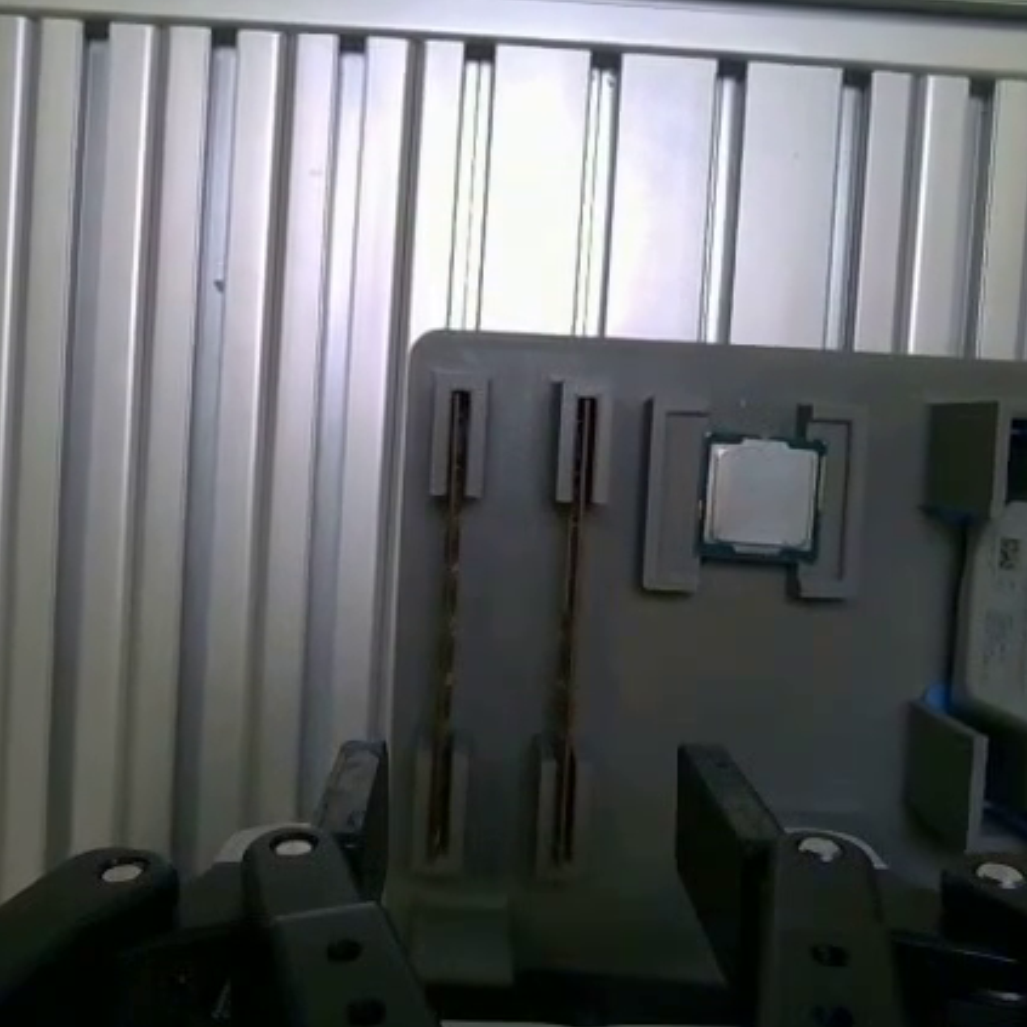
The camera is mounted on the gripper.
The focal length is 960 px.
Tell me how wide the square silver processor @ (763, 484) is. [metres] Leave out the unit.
0.033
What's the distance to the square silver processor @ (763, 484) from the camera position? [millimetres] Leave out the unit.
282
